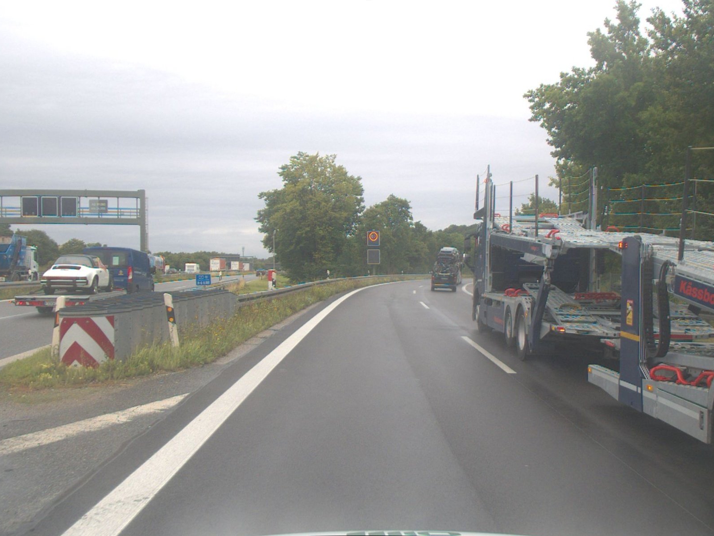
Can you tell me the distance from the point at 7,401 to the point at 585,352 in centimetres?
773

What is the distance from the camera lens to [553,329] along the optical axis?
10.7m

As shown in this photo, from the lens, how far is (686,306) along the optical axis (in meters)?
6.26

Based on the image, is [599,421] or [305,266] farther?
[305,266]

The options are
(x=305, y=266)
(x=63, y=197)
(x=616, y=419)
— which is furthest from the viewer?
(x=63, y=197)

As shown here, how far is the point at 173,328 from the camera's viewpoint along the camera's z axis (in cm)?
1155

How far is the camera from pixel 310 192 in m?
55.3

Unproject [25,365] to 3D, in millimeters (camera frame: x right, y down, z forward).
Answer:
(-4960, 1379, 10835)

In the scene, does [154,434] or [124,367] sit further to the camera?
[124,367]

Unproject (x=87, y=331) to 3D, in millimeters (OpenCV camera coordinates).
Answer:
(-3622, 815, 9720)

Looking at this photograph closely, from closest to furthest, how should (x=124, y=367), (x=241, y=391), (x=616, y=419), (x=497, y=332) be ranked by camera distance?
(x=616, y=419)
(x=241, y=391)
(x=124, y=367)
(x=497, y=332)

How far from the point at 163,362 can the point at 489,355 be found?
6049 millimetres

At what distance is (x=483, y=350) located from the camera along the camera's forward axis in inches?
562

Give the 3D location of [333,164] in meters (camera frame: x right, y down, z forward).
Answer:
(-1.67, -7.04, 51.26)

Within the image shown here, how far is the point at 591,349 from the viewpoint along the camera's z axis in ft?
34.5

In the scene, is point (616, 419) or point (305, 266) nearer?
point (616, 419)

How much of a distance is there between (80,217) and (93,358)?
65.9 meters

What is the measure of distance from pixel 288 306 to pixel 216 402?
1543cm

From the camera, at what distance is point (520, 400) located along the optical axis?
8792 mm

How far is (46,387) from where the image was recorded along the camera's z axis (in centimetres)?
907

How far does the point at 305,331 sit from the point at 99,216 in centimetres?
5954

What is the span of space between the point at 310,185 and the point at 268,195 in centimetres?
314

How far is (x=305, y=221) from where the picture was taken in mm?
51058
